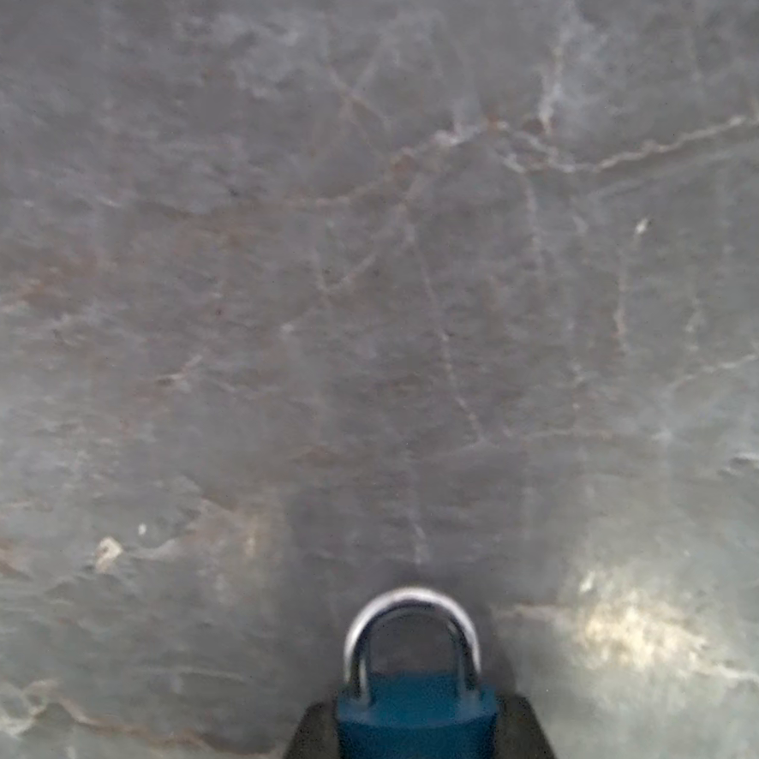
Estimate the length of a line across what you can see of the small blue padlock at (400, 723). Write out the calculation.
True size ≈ 2.3 cm
Opposite edges: (337, 723), (493, 723)
Apparent size = 493 − 337 = 156 px
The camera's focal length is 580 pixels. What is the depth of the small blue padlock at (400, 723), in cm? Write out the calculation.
Distance from the camera = focal length × true size ÷ apparent size = 580 × 2.3 ÷ 156 = 8.6 cm
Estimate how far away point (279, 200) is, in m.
0.081
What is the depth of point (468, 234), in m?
0.081
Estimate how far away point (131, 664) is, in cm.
9.8
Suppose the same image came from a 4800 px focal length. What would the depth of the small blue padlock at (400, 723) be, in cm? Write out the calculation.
Distance from the camera = focal length × true size ÷ apparent size = 4800 × 2.3 ÷ 156 = 70.8 cm
